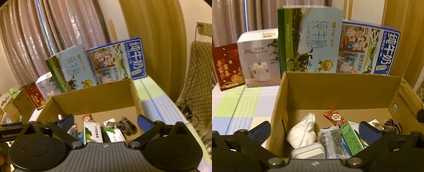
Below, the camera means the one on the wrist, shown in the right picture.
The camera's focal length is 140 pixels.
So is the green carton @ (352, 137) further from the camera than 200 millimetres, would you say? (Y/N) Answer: Y
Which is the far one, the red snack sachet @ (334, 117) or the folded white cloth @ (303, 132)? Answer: red snack sachet
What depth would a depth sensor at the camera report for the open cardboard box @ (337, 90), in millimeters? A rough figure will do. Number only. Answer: 361
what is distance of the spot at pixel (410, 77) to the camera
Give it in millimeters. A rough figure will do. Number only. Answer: 821
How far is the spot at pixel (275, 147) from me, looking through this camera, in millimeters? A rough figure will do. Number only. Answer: 195
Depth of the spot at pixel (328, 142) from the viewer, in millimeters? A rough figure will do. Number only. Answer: 263
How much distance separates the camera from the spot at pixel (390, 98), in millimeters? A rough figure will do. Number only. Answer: 393
